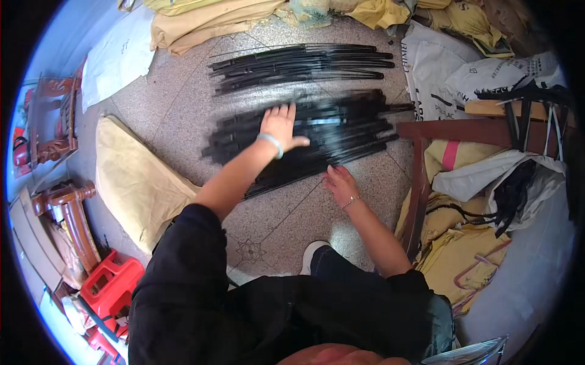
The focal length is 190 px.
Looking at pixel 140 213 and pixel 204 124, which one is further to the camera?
pixel 204 124

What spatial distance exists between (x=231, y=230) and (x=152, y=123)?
52.7 centimetres

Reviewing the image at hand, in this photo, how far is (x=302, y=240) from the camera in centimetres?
61.3

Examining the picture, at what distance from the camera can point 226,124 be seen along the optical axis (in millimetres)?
503

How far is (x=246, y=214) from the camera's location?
59.9 centimetres

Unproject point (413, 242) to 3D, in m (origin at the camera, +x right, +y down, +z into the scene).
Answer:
(0.347, 0.191, 0.447)

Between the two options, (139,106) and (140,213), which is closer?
(140,213)

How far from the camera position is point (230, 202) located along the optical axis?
328 millimetres

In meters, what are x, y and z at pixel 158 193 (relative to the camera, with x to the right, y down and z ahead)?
(-0.430, 0.049, 0.469)

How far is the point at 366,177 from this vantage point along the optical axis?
1.819ft

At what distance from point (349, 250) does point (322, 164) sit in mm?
327

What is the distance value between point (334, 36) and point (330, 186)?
48.0 cm

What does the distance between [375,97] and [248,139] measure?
397 mm

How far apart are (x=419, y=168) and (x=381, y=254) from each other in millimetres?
237

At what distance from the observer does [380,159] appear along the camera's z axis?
1.759 feet

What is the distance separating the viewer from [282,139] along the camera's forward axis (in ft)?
1.379

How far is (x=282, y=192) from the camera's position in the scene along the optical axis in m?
0.573

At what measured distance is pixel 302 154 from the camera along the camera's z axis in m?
0.533

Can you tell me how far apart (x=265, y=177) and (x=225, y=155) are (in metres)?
0.140

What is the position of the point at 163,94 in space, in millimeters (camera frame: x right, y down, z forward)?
(-503, -317, 527)

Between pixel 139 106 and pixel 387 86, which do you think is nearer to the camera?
pixel 387 86
